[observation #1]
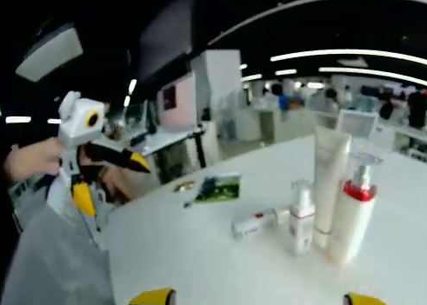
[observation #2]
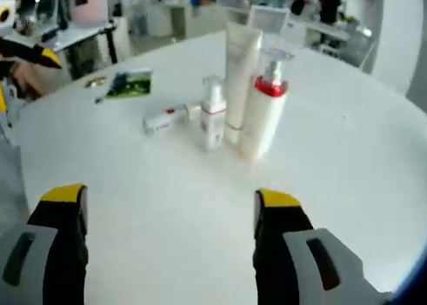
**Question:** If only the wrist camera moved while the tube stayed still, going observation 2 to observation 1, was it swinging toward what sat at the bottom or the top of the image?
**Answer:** the top

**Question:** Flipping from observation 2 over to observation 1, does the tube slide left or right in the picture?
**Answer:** right

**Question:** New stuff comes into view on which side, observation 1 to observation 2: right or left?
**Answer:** right

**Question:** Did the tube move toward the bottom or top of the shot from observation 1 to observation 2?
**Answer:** top

